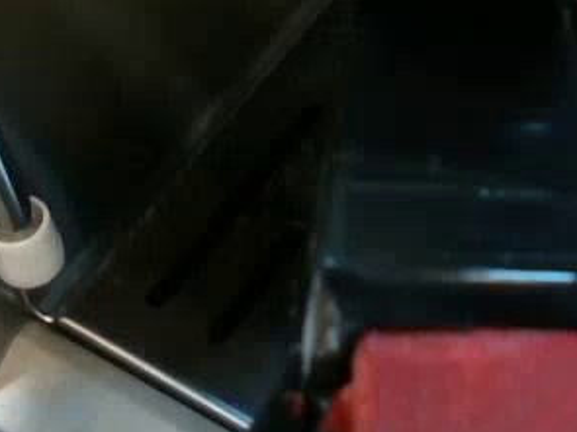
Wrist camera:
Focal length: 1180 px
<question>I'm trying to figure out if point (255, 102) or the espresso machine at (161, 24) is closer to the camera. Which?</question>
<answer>It looks like the espresso machine at (161, 24) is nearer.</answer>
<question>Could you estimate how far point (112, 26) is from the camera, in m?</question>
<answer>0.237 m.</answer>
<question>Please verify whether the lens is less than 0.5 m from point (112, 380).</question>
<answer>Yes</answer>
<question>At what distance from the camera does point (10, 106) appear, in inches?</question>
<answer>About 8.7 in from the camera.</answer>
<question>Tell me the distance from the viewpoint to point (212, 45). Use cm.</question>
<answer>The camera is 27.6 cm from point (212, 45).</answer>
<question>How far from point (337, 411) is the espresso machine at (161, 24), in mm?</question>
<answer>Around 175 mm, point to point.</answer>
